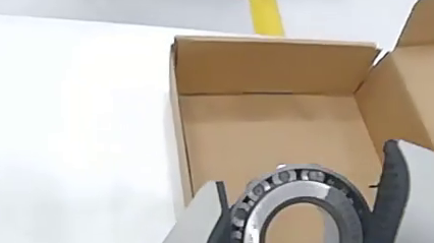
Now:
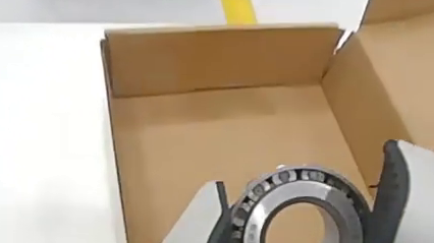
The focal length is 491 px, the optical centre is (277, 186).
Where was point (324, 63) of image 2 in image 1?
[360, 77]
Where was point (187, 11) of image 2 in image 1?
[219, 14]
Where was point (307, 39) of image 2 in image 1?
[347, 55]
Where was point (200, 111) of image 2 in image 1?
[247, 112]
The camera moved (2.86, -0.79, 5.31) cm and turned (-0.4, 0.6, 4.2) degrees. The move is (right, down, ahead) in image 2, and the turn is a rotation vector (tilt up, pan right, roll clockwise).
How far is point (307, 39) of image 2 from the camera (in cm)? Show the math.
In image 1: (347, 55)
Lens distortion: small
With the camera's turn undone = (347, 55) rotated by (0.4, -0.6, -4.2) degrees = (332, 47)
Disparity in x = 332 - 307 = 25 px
Pixels from centre = 332 - 277 = 55 px
Depth = (focal length × move right - pixels from centre × move ahead) / disparity = (491 × 2.86 - 55 × 5.31) / 25 = (1404.26 - 292.05) / 25 = 1112.21 / 25 = 44.5 cm
